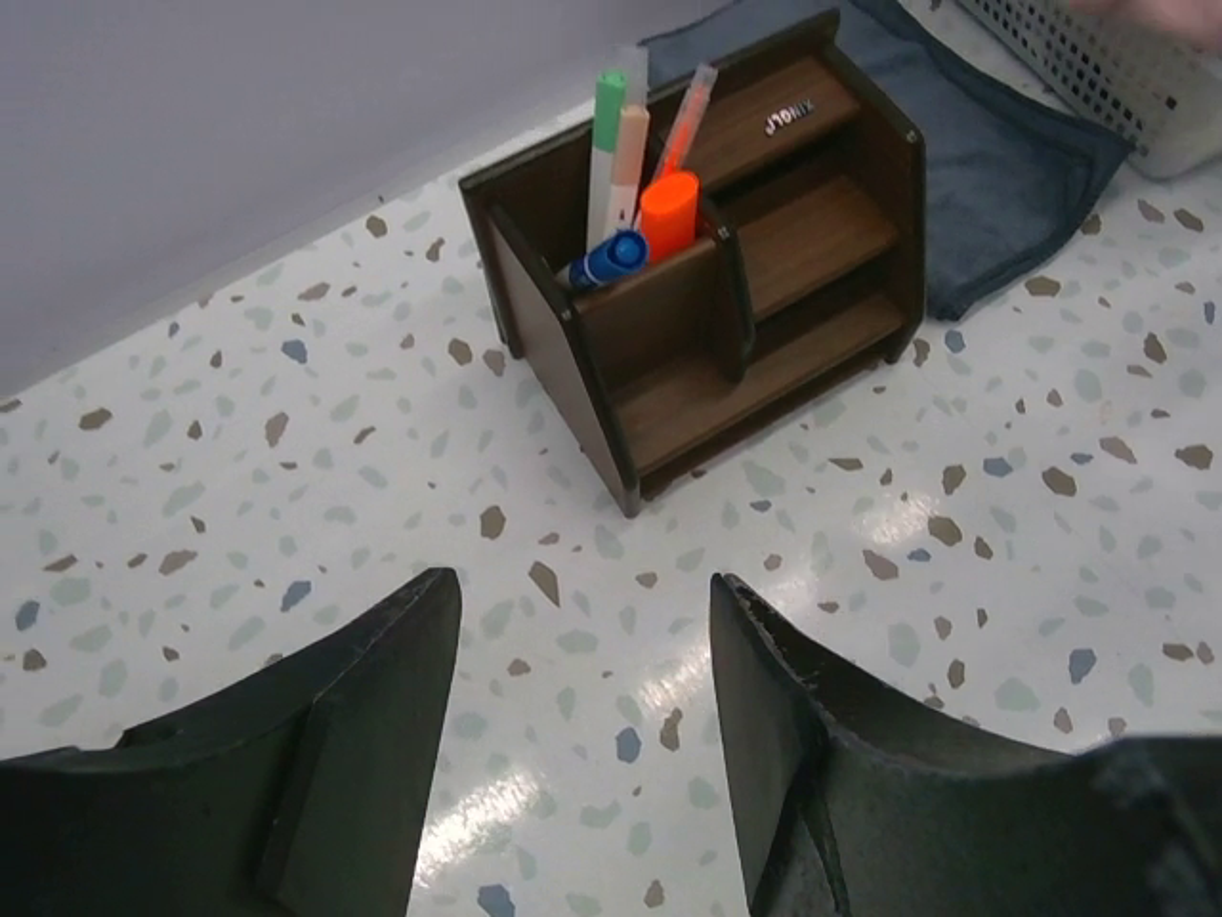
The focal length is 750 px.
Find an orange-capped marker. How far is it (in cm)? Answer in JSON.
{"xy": [669, 201], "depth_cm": 29.5}
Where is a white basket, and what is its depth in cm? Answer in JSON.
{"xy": [1127, 77], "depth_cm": 44.6}
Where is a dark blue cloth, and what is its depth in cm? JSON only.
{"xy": [1020, 170], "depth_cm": 47.3}
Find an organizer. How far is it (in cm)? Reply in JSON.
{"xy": [795, 291], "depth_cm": 35.3}
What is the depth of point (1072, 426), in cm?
41.2
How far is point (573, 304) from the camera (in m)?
0.304
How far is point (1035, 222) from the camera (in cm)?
45.8
